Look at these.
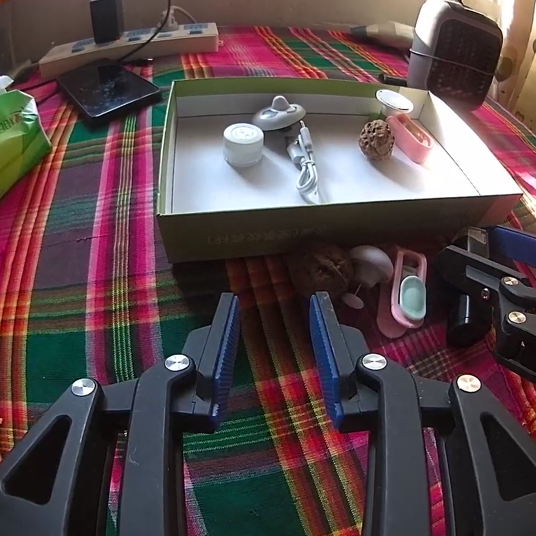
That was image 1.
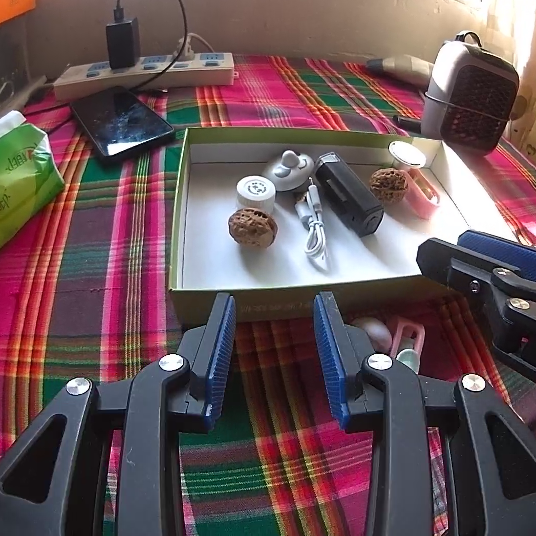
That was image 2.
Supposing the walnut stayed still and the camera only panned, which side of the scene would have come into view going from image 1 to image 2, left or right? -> right
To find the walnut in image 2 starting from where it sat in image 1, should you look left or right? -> left
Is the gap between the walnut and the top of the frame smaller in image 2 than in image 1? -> no
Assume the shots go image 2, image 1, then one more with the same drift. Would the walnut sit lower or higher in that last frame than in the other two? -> higher
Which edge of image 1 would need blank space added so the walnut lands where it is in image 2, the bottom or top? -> top
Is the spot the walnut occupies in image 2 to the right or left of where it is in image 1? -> left
